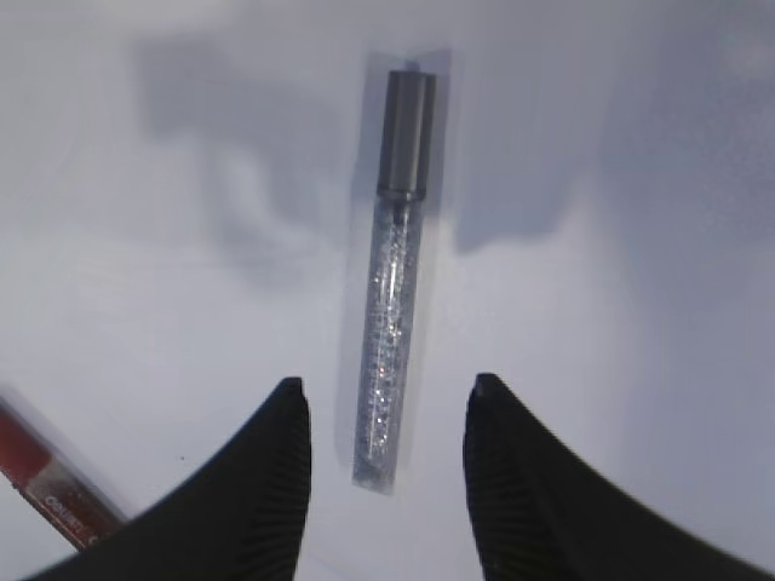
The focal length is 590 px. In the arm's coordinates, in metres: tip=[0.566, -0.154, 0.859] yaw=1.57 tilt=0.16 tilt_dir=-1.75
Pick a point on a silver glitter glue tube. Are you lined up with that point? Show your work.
Silver glitter glue tube: pixel (402, 187)
Where the gripper would land: (413, 273)
Offset right in the picture ≈ -0.004 m
Offset up in the picture ≈ 0.027 m
Picture right, in the arm's axes = (cos(yaw), sin(yaw)) = (cos(1.57), sin(1.57)) = (0.001, 1.000)
Picture up, in the arm's axes = (-sin(yaw), cos(yaw)) = (-1.000, 0.001)
Move = offset right * picture right + offset up * picture up = -0.004 * (0.001, 1.000) + 0.027 * (-1.000, 0.001) = (-0.027, -0.004) m
Target = tip + move = (0.566, -0.154) + (-0.027, -0.004) = (0.539, -0.158) m
Distance to move = sqrt((-0.027)^2 + (-0.004)^2) = 0.027 m
Lined up (within 0.02 m)? 0.027 >= 0.02, so no
